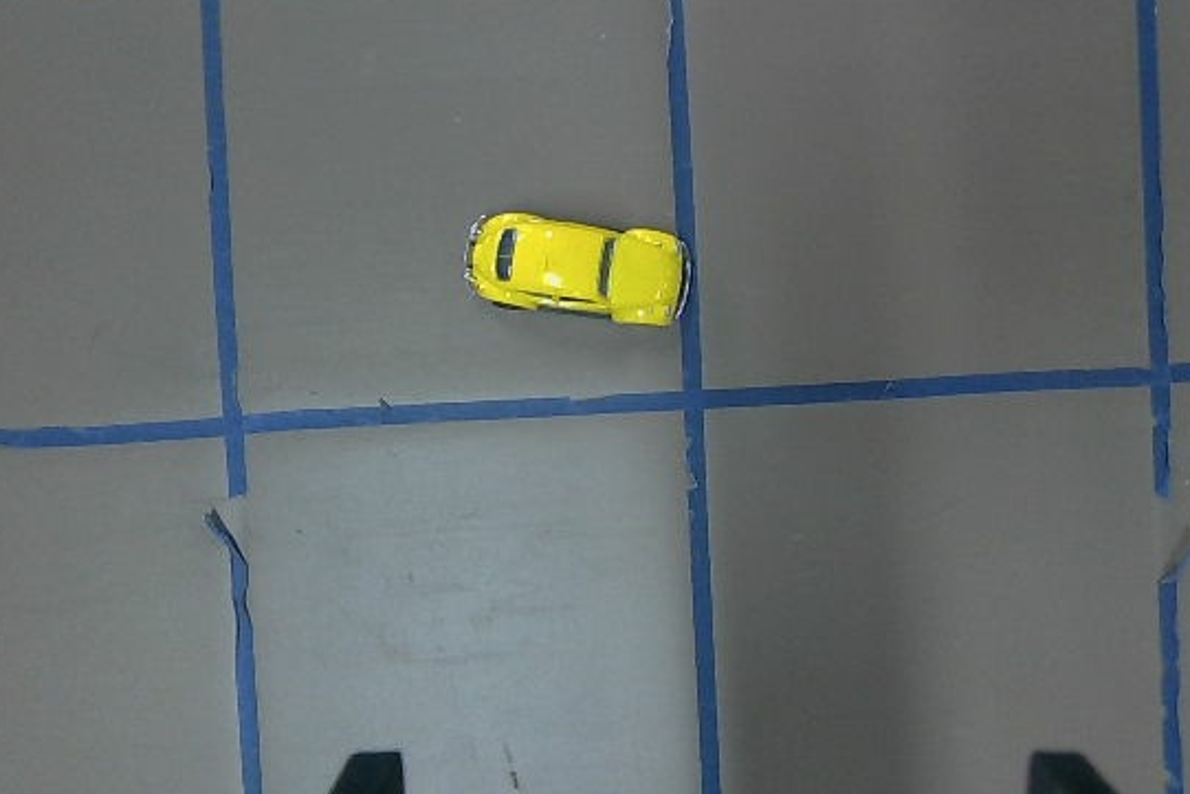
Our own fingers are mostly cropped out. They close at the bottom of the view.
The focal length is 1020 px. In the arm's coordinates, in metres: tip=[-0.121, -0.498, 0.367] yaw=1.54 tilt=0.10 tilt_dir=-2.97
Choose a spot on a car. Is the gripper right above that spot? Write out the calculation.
Car: at (531, 262)
Where the gripper would land: (666, 512)
Offset right in the image ≈ -0.066 m
Offset up in the image ≈ 0.126 m
Image right, in the arm's axes = (cos(yaw), sin(yaw)) = (cos(1.54), sin(1.54)) = (0.031, 1.000)
Image up, in the arm's axes = (-sin(yaw), cos(yaw)) = (-1.000, 0.031)
Move = offset right × image right + offset up × image up = -0.066 × (0.031, 1.000) + 0.126 × (-1.000, 0.031) = (-0.128, -0.062) m
New position = tip + move = (-0.121, -0.498) + (-0.128, -0.062) = (-0.249, -0.560) m
Length of the move = √((-0.128)² + (-0.062)²) = 0.142 m
Lined up (within 0.02 m)? 0.142 ≥ 0.02, so no
